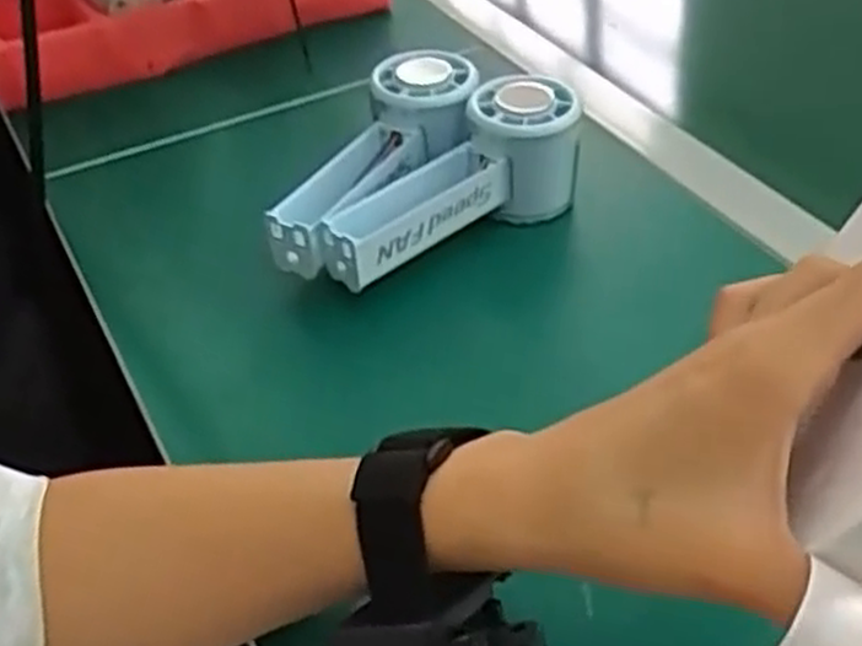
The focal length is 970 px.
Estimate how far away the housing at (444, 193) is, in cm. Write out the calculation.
Endpoints: (322, 227), (578, 130)
True size ≈ 13.4 cm
Size in pixels = √((578 - 322)² + (227 - 130)²) = 274 px
Depth = focal length · true size / size in pixels = 970 · 13.4 / 274 = 47.4 cm
